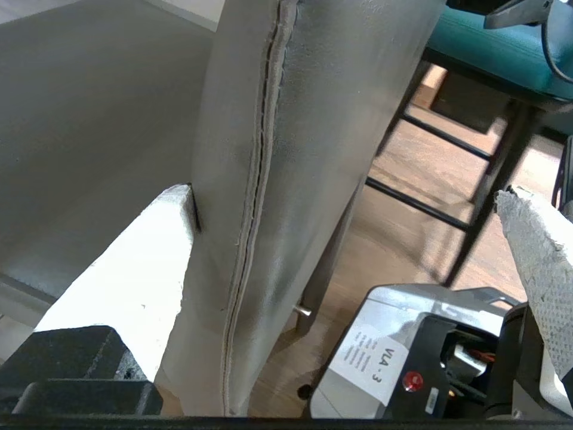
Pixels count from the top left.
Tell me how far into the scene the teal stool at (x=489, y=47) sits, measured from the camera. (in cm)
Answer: It's about 63.7 cm away.
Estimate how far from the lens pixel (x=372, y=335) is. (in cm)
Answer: I'd say 64.2 cm.
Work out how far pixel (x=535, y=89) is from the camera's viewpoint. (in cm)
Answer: I'd estimate 63.2 cm.
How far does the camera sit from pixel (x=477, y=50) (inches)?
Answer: It's roughly 25.2 in from the lens.
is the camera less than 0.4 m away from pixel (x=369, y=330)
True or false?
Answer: False.
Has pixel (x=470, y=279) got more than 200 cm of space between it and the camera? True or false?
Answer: False.
